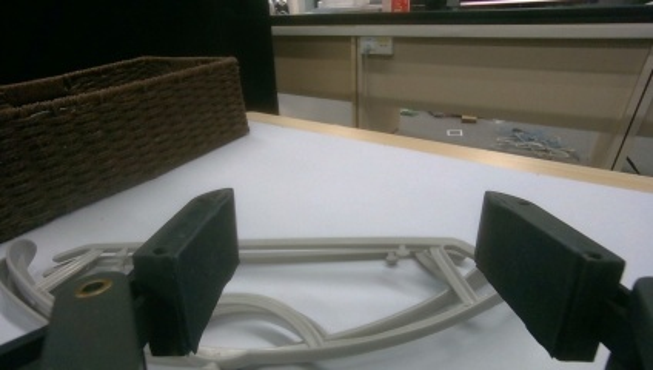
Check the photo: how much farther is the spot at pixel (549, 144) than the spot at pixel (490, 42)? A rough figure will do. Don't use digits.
Twenty-three inches
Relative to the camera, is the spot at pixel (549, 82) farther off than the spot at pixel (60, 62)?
Yes
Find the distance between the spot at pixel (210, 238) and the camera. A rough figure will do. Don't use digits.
Three inches
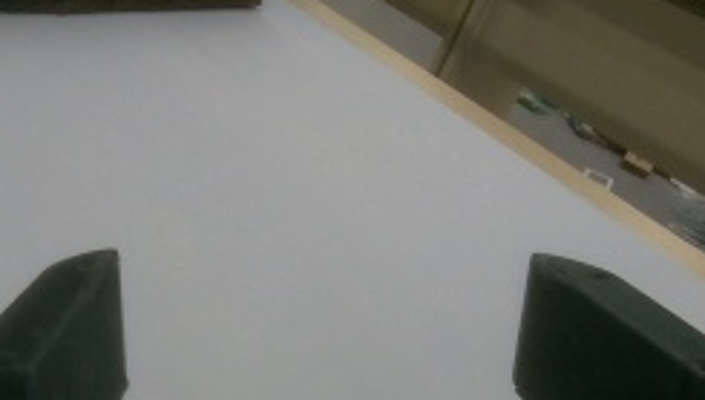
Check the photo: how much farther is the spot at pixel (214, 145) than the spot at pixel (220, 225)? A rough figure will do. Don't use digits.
Two inches
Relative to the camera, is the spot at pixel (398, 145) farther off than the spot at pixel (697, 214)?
No
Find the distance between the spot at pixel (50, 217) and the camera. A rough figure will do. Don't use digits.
Ten inches
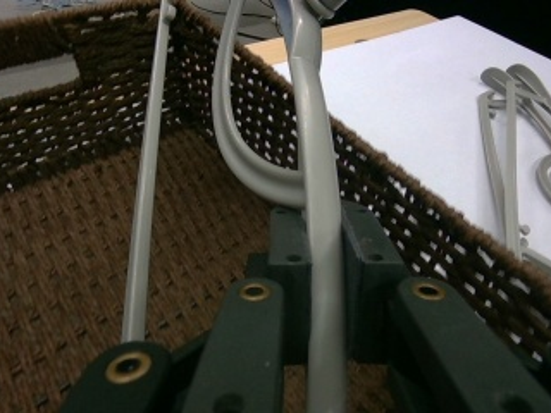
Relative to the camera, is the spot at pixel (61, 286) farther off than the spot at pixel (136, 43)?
No
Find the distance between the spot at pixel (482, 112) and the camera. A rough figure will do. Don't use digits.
Nineteen inches
